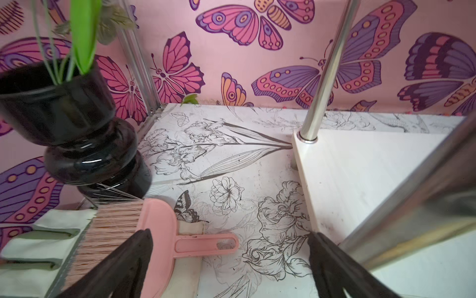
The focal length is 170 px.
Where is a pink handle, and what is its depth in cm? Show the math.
Location: (195, 245)
Opposite edges: (174, 246), (238, 244)
Span in the image = sqrt((238 - 174)^2 + (246 - 244)^2) = 64 px
True span: about 8.0 cm
Depth = focal length * true span / span in the image = 170 * 8.0 / 64 = 21.2 cm
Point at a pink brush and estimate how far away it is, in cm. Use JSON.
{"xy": [172, 245], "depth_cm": 20.6}
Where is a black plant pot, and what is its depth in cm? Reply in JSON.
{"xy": [62, 116], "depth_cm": 16.4}
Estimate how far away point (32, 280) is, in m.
0.18
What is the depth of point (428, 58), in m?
0.35
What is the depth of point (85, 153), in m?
0.20
